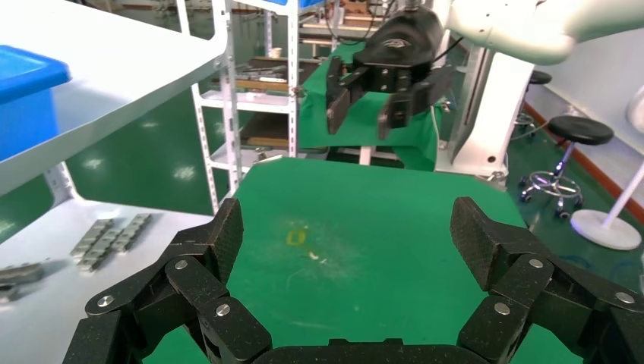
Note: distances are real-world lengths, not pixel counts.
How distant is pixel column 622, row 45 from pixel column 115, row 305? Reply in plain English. Straight-line distance, pixel column 115, row 305 to pixel column 622, row 45: 370.5 cm.
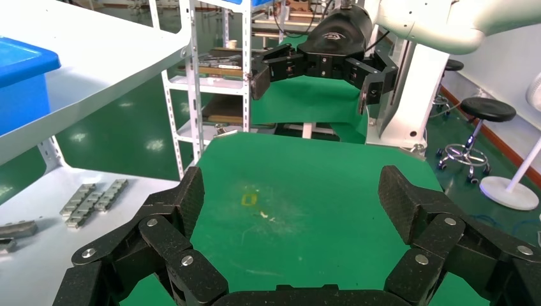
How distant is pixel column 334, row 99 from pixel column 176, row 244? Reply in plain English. Straight-line distance, pixel column 176, row 244 to pixel column 334, row 99: 136.9 cm.
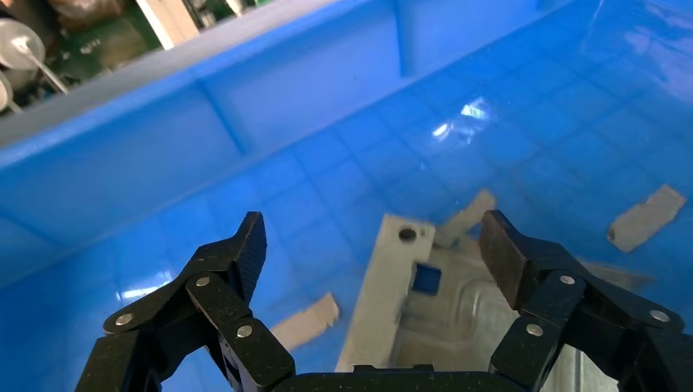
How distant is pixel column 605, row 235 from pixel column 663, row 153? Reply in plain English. Straight-line distance, pixel column 663, row 153 to pixel column 605, row 235: 7.8 cm.
